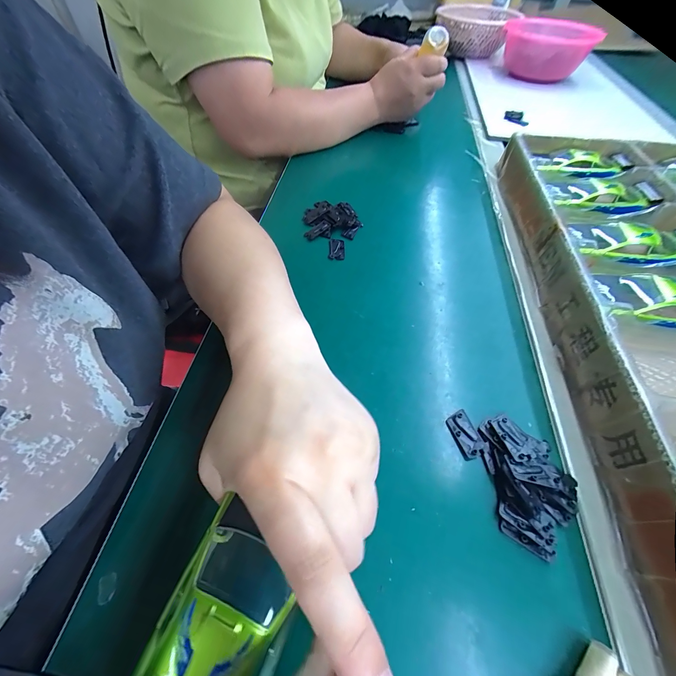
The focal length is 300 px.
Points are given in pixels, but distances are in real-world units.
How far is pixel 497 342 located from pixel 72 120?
0.339m

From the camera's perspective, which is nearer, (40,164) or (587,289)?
(40,164)

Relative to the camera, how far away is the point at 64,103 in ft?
0.534

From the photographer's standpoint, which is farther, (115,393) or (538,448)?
(538,448)

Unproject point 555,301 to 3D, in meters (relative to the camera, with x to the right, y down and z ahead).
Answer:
(0.204, -0.033, 0.282)

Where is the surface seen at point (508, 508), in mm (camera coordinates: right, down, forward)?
(112, 112, 197)

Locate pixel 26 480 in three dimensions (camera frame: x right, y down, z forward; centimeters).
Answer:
(-16.1, 7.3, 15.6)

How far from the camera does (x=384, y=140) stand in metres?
0.539

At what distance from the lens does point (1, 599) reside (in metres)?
0.148

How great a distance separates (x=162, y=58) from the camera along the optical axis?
40.0 cm

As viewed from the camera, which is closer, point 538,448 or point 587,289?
point 538,448

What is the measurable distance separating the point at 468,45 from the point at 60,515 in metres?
1.047

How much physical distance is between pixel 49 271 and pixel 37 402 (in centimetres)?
6.9

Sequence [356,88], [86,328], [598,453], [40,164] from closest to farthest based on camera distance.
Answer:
[40,164]
[86,328]
[598,453]
[356,88]

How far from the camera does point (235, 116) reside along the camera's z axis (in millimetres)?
409

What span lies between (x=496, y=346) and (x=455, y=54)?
0.863 metres

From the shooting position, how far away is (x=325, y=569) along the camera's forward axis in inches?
3.76

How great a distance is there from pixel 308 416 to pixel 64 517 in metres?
0.159

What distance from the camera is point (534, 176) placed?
0.348m

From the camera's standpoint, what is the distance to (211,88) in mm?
395

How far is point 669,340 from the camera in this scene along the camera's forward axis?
0.257 m

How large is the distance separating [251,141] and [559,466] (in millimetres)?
512

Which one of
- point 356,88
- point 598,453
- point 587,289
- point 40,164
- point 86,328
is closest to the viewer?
point 40,164
